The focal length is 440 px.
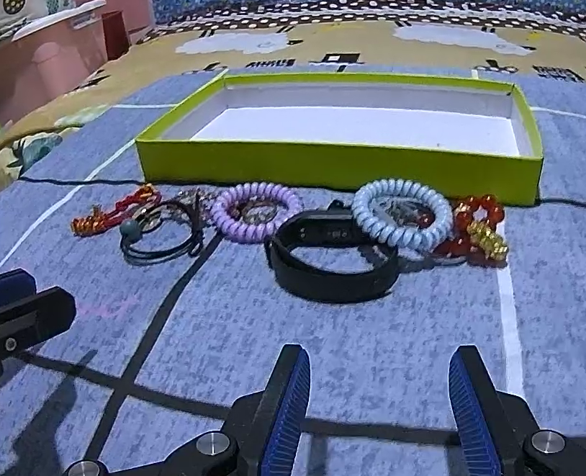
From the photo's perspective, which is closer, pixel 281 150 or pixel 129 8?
pixel 281 150

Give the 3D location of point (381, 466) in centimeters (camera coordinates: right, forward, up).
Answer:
(2.7, 13.2, -7.6)

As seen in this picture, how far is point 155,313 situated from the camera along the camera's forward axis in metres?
0.21

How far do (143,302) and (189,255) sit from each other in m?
0.04

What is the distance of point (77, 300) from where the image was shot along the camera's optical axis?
225mm

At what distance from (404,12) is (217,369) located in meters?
1.32

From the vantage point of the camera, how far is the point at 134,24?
58.62 inches

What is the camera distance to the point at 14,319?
0.14m

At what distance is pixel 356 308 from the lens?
0.20m

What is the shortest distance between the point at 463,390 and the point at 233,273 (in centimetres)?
14.6

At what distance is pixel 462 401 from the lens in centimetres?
9.7

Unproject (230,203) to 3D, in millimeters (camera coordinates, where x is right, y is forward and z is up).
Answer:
(-38, 265, 21)

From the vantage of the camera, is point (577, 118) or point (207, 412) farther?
point (577, 118)

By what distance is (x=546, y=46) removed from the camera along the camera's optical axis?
87.8 cm

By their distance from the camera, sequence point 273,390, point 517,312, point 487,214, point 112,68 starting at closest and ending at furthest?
1. point 273,390
2. point 517,312
3. point 487,214
4. point 112,68

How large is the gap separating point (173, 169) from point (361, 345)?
0.20m

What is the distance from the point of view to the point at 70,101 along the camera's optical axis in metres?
0.79

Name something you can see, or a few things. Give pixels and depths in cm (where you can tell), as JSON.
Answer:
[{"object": "purple coil band", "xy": [256, 208]}, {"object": "shallow lime-green box", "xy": [336, 175], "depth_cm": 27.1}, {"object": "red bead bracelet", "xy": [476, 225]}, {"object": "light-blue coil band", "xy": [400, 212]}, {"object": "black wristband", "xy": [332, 261]}, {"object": "teal bead", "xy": [131, 230], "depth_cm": 25.8}]
